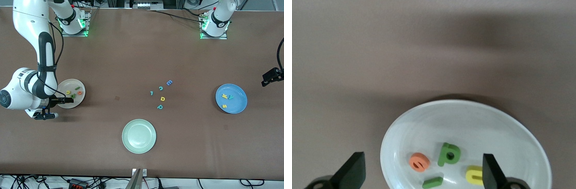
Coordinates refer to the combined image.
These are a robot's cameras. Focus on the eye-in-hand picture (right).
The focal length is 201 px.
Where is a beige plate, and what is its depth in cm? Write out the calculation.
Location: (478, 123)
Edge pixels: (380, 153), (545, 153)
Span in pixels = 545 - 380 = 165 px
Physical span ≈ 18.8 cm
Depth = focal length × physical span / span in pixels = 201 × 18.8 / 165 = 22.9 cm
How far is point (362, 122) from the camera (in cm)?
27.6
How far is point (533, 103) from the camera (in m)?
0.209
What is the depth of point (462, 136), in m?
0.239
